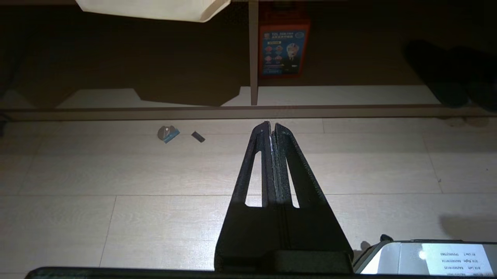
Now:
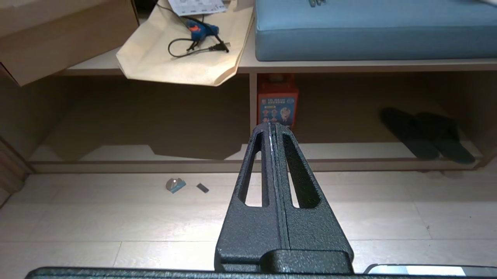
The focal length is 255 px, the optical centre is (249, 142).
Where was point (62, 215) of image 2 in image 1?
[50, 167]
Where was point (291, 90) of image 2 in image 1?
[300, 22]
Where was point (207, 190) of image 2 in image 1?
[203, 139]
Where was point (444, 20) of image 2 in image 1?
out of view
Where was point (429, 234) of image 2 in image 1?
[439, 188]
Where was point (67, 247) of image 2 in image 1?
[60, 201]
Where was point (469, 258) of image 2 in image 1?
[478, 212]
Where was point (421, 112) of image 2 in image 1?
[454, 45]
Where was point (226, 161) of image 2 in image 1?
[223, 107]
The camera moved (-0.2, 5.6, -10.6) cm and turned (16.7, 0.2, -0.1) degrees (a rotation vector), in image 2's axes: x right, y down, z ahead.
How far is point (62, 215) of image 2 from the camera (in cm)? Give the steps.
Match in image 1: (50, 167)
Lens distortion: small
Without the rotation = (50, 167) rotated by (-16.7, -0.2, 0.1) degrees = (33, 246)
Disparity in y = 246 − 215 = 31 px
Pixels from centre = 246 − 142 = 104 px
Depth = (focal length × move down − pixels from centre × move ahead) ÷ disparity = (255 × 5.6 − 104 × (-10.6)) ÷ 31 = (1428 − (-1102.4)) ÷ 31 = 2530.4 ÷ 31 = 81.6 cm
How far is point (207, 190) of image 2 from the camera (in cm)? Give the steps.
Match in image 1: (203, 139)
Lens distortion: small
Without the rotation = (203, 139) rotated by (-16.7, -0.2, 0.1) degrees = (200, 215)
Disparity in y = 215 − 190 = 25 px
Pixels from centre = 215 − 142 = 73 px
Depth = (focal length × move down − pixels from centre × move ahead) ÷ disparity = (255 × 5.6 − 73 × (-10.6)) ÷ 25 = (1428 − (-773.8)) ÷ 25 = 2201.8 ÷ 25 = 88.1 cm
